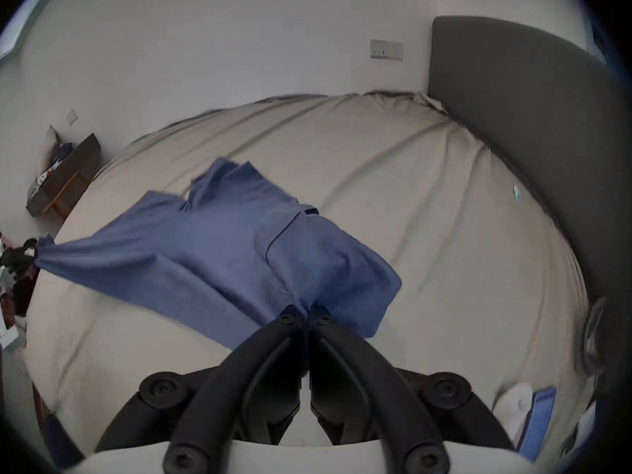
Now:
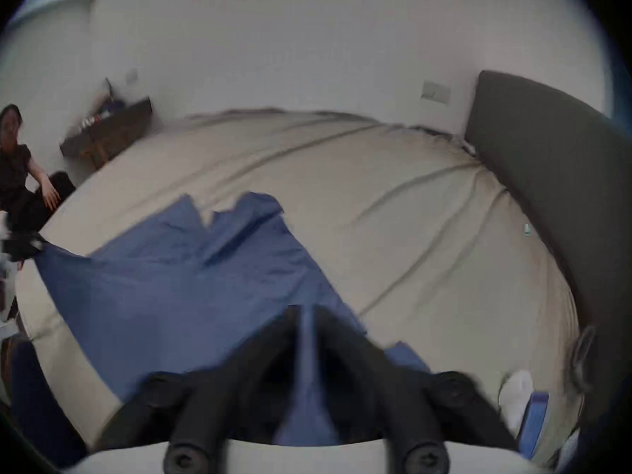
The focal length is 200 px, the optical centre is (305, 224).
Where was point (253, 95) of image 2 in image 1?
[192, 102]
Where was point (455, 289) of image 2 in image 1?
[432, 302]
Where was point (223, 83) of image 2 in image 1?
[160, 99]
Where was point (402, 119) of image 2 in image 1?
[353, 88]
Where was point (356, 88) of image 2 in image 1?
[297, 66]
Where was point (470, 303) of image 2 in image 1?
[454, 315]
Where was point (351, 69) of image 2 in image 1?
[286, 47]
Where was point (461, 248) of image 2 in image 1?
[438, 240]
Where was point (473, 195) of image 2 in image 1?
[448, 159]
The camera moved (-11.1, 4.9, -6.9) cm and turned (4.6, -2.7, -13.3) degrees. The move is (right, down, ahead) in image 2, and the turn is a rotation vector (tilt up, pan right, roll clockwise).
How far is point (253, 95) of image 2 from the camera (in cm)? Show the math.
In image 1: (192, 102)
Lens distortion: too large to triangulate
Estimated depth ≈ 102.6 cm
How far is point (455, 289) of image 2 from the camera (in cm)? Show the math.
In image 1: (432, 302)
Lens distortion: too large to triangulate
Estimated depth ≈ 27.9 cm
